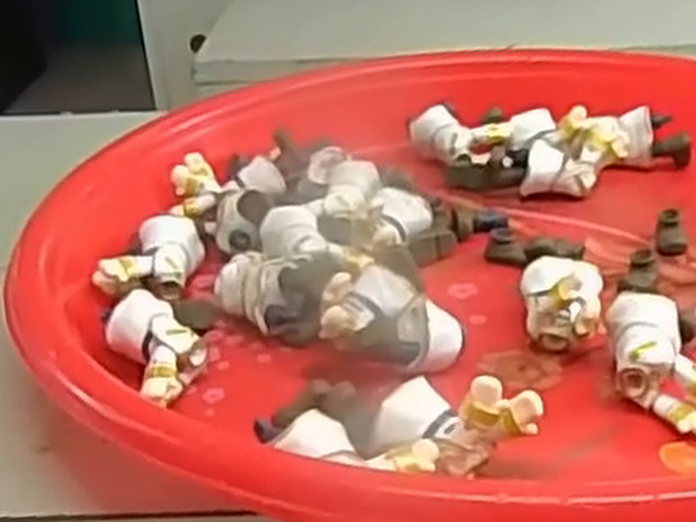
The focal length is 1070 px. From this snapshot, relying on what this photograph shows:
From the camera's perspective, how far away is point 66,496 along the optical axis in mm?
264

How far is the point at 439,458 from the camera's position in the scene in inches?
9.62

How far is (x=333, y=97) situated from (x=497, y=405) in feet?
0.694

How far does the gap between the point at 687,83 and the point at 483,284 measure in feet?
0.460

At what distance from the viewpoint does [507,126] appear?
0.423 metres

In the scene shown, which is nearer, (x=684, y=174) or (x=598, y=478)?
(x=598, y=478)

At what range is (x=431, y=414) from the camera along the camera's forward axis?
0.832ft

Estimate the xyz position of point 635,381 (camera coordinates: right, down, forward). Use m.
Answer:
(0.074, 0.031, 0.269)

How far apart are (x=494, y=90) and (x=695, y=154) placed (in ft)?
0.271

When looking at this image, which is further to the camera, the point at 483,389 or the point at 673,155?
the point at 673,155

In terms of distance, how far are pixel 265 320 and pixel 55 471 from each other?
0.075m

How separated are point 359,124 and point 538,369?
0.552ft

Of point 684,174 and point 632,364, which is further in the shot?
point 684,174

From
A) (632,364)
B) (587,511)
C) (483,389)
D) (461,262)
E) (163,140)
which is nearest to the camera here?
(587,511)

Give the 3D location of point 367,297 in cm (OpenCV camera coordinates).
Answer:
(0.6, 1.1, 30.9)

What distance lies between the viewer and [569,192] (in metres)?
0.391

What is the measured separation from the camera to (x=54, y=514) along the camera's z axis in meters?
0.259

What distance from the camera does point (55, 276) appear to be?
30.5cm

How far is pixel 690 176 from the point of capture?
1.354 feet

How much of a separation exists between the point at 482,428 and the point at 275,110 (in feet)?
0.683

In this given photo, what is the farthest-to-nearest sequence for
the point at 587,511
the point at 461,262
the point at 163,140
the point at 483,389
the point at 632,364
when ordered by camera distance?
the point at 163,140
the point at 461,262
the point at 632,364
the point at 483,389
the point at 587,511

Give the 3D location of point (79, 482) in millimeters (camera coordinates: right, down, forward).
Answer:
(-68, 56, 269)

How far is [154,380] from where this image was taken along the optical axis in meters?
0.282
